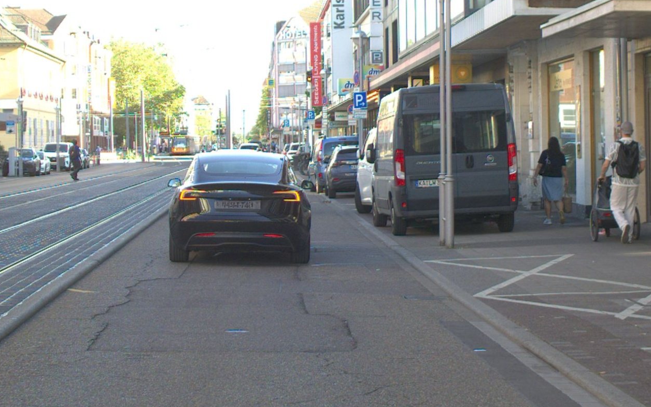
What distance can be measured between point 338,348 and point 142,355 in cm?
155

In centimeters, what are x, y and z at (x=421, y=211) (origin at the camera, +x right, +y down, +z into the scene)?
(155, 13, 2899)

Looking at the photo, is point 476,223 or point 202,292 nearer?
point 202,292

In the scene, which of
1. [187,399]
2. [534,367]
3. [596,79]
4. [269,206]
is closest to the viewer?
[187,399]

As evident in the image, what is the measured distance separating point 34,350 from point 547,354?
146 inches

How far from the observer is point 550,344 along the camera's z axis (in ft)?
43.9

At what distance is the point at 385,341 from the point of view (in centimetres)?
1368

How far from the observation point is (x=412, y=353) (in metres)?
12.9

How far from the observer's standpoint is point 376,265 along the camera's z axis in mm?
22242

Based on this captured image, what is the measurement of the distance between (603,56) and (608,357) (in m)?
21.3

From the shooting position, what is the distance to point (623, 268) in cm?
2037

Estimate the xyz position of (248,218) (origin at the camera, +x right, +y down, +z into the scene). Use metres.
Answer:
(-0.96, 0.18, 21.94)

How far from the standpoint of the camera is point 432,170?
28.9m

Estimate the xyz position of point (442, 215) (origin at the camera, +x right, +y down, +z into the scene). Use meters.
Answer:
(1.95, 0.21, 29.77)

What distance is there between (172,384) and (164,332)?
3.10 meters

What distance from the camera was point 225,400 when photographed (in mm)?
10577

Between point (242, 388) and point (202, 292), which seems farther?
point (202, 292)

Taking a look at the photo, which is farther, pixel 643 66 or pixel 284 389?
pixel 643 66

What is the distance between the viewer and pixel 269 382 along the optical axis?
11.4 meters

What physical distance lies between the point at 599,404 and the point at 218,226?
12.0 m

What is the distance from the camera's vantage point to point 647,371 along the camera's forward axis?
11.6 m

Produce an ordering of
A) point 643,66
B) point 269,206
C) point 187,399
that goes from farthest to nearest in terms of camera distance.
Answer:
1. point 643,66
2. point 269,206
3. point 187,399

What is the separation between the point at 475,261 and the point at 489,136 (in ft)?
22.6
